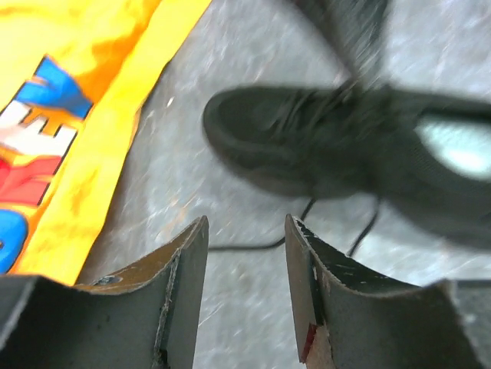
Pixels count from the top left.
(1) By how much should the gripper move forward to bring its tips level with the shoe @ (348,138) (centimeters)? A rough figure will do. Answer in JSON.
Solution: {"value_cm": 6}
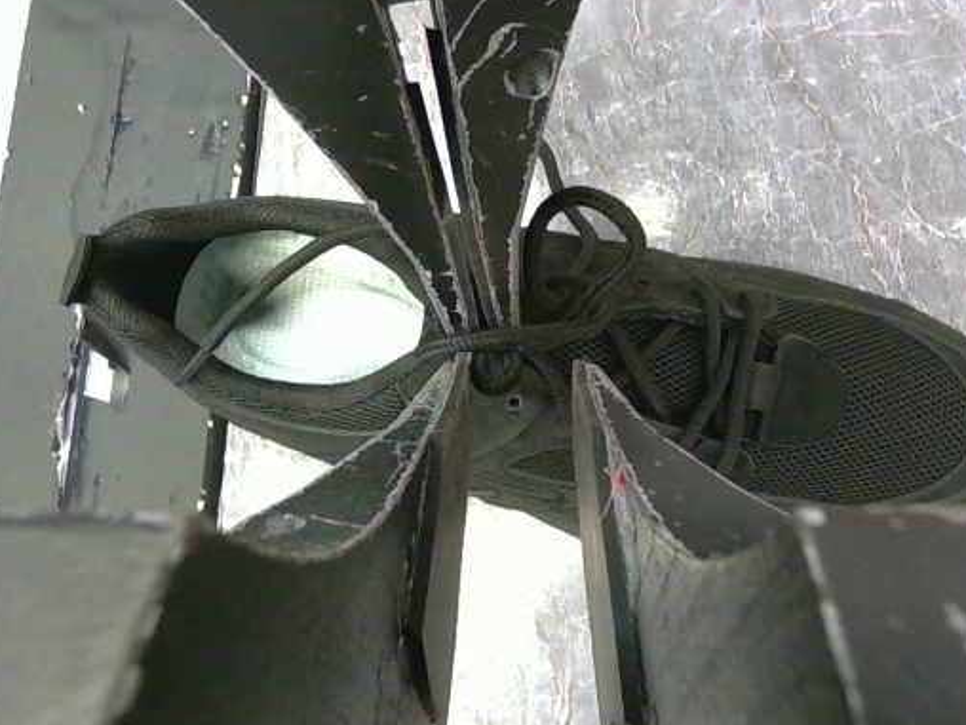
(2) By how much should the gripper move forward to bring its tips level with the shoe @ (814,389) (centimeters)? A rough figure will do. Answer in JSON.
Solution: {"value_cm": 3}
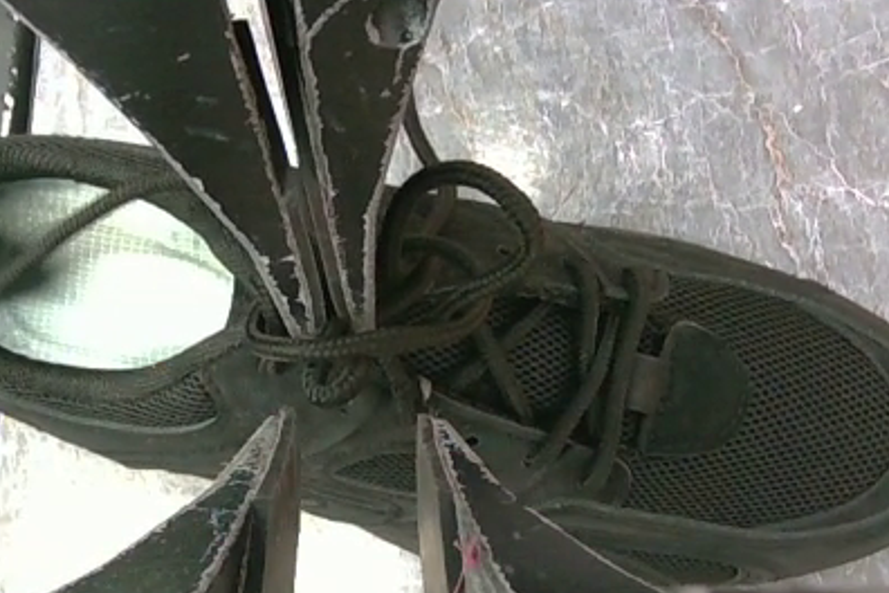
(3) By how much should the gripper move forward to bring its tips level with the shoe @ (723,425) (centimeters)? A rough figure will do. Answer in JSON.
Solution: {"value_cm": 3}
